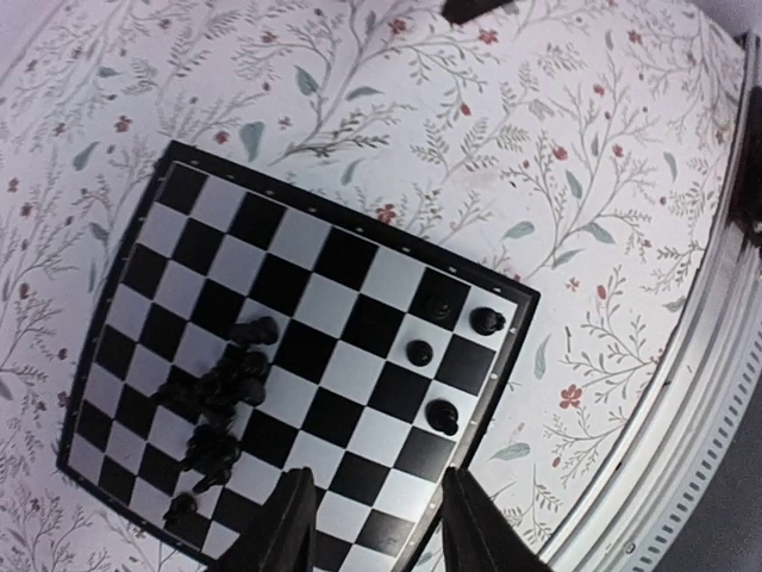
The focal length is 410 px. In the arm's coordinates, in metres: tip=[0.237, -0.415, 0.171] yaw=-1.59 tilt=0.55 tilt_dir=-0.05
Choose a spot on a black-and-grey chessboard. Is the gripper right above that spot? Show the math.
Black-and-grey chessboard: pixel (226, 247)
Where the gripper would land: (375, 390)
Gap right in the picture ≈ -0.097 m
Gap up in the picture ≈ 0.090 m
Picture right, in the arm's axes = (cos(yaw), sin(yaw)) = (cos(-1.59), sin(-1.59)) = (-0.019, -1.000)
Picture up, in the arm's axes = (-sin(yaw), cos(yaw)) = (1.000, -0.019)
Move = gap right · picture right + gap up · picture up = -0.097 · (-0.019, -1.000) + 0.090 · (1.000, -0.019) = (0.092, 0.095) m
New position = tip + move = (0.237, -0.415) + (0.092, 0.095) = (0.329, -0.320) m
Length of the move = √(0.092² + 0.095²) = 0.132 m
Lined up (within 0.02 m)? 0.132 ≥ 0.02, so no
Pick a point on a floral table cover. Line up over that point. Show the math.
Floral table cover: pixel (545, 137)
Where the gripper would land: (375, 390)
Gap right in the picture ≈ 0.131 m
Gap up in the picture ≈ 0.180 m
Picture right, in the arm's axes = (cos(yaw), sin(yaw)) = (cos(-1.59), sin(-1.59)) = (-0.019, -1.000)
Picture up, in the arm's axes = (-sin(yaw), cos(yaw)) = (1.000, -0.019)
Move = gap right · picture right + gap up · picture up = 0.131 · (-0.019, -1.000) + 0.180 · (1.000, -0.019) = (0.178, -0.134) m
New position = tip + move = (0.237, -0.415) + (0.178, -0.134) = (0.415, -0.549) m
Length of the move = √(0.178² + (-0.134)²) = 0.223 m
Lined up before moving (within 0.02 m)? 0.223 ≥ 0.02, so no
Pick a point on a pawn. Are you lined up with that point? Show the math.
Pawn: pixel (183, 505)
Where the gripper would land: (375, 390)
Gap right in the picture ≈ -0.133 m
Gap up in the picture ≈ -0.090 m
Picture right, in the arm's axes = (cos(yaw), sin(yaw)) = (cos(-1.59), sin(-1.59)) = (-0.019, -1.000)
Picture up, in the arm's axes = (-sin(yaw), cos(yaw)) = (1.000, -0.019)
Move = gap right · picture right + gap up · picture up = -0.133 · (-0.019, -1.000) + (-0.090) · (1.000, -0.019) = (-0.087, 0.135) m
New position = tip + move = (0.237, -0.415) + (-0.087, 0.135) = (0.150, -0.280) m
Length of the move = √((-0.087)² + 0.135²) = 0.161 m
Lined up (within 0.02 m)? 0.161 ≥ 0.02, so no
